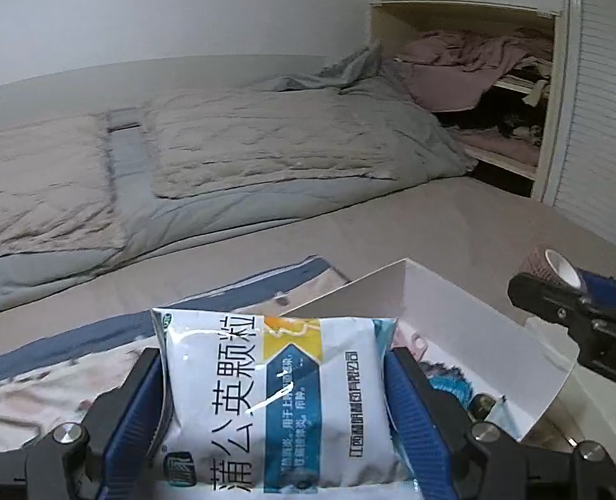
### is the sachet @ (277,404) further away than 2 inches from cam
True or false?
true

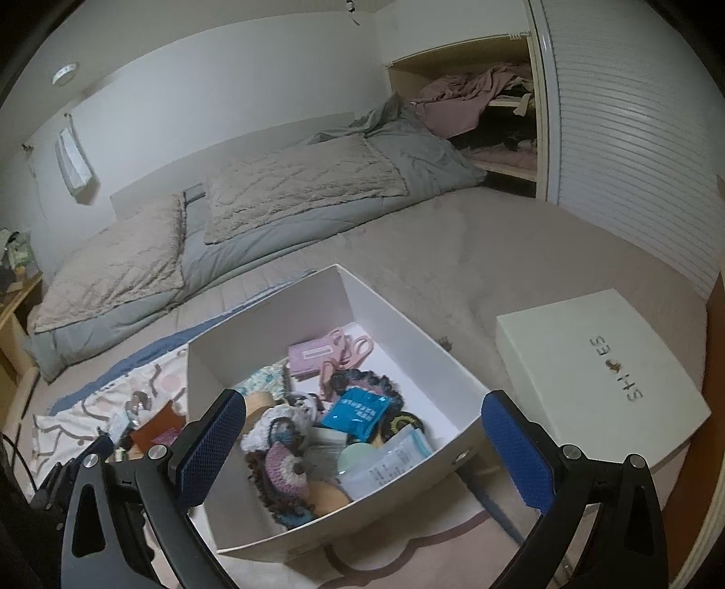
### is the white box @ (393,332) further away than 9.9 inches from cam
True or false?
true

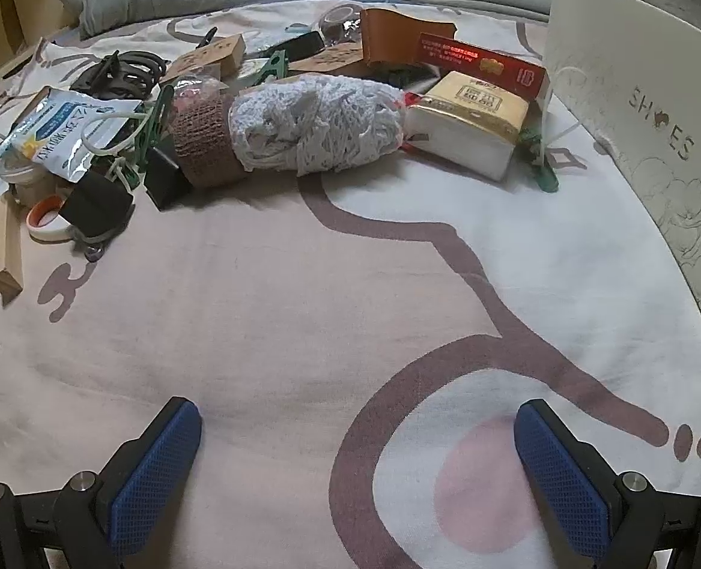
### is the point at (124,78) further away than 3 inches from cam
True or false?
true

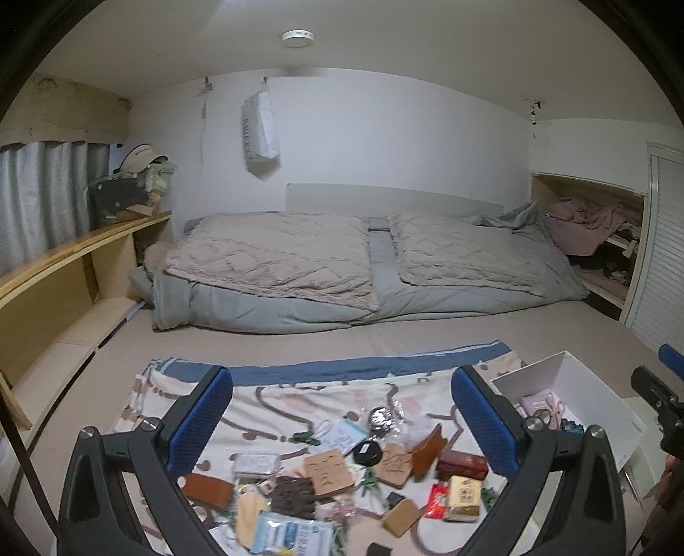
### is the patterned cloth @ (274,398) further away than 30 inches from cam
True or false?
false

